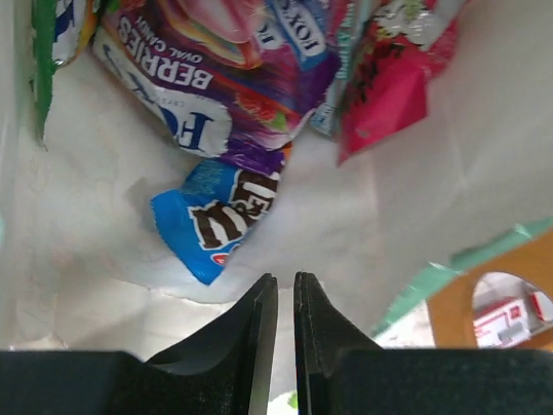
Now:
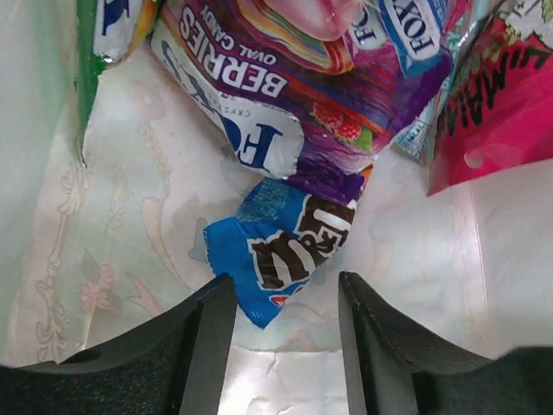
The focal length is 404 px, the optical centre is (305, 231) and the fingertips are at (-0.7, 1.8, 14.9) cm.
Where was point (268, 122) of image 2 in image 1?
[200, 111]
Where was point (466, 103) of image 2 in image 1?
[356, 87]
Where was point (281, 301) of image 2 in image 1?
[221, 259]
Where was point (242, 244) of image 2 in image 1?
[184, 212]
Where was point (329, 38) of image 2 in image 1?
[241, 41]
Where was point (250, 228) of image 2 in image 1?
[190, 199]
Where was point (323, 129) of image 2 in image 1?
[246, 114]
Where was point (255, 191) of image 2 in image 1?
[195, 172]
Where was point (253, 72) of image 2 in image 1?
[184, 69]
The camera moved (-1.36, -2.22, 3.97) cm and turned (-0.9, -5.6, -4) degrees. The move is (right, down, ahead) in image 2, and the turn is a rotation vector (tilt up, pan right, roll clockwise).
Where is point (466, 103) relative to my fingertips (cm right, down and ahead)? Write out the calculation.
In image 1: (356, 87)
Lens distortion: small
Without the rotation = (356, 87) rotated by (0.9, 5.6, 4) degrees = (408, 82)
Parallax in x = 408 − 466 = -58 px
Pixels from centre = 408 − 305 = 103 px
Depth = (focal length × move right − pixels from centre × move ahead) / parallax = (404 × (-1.36) − 103 × 3.97) / (-58) = (-549.44 − 408.91) / (-58) = -958.35 / (-58) = 16.5 cm
Right of the camera = (x − centre x) × depth / focal length = (466 − 305) × 16.5 / 404 = 6.6 cm
Down from the camera = (y − centre y) × depth / focal length = (103 − 231) × 16.5 / 404 = -5.2 cm
From the fingertips = (right, down, depth) − fingertips = (6.6, -5.2, 16.5) − (-0.7, 1.8, 14.9) = (7.3, -7.0, 1.6) cm
Between the fingers? no
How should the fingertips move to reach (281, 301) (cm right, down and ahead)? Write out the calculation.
In image 1: (221, 259)
Lens distortion: small
Without the rotation = (221, 259) rotated by (0.9, 5.6, 4) degrees = (260, 248)
Parallax in y = 248 − 301 = -53 px
Pixels from centre = 248 − 231 = 17 px
Depth = (focal length × move down − pixels from centre × move ahead) / parallax = (404 × (-2.22) − 17 × 3.97) / (-53) = (-896.88 − 67.49) / (-53) = -964.37 / (-53) = 18.2 cm
Right of the camera = (x − centre x) × depth / focal length = (281 − 305) × 18.2 / 404 = -1.1 cm
Down from the camera = (y − centre y) × depth / focal length = (301 − 231) × 18.2 / 404 = 3.2 cm
From the fingertips = (right, down, depth) − fingertips = (-1.1, 3.2, 18.2) − (-0.7, 1.8, 14.9) = (-0.4, 1.4, 3.3) cm
Between the fingers? no
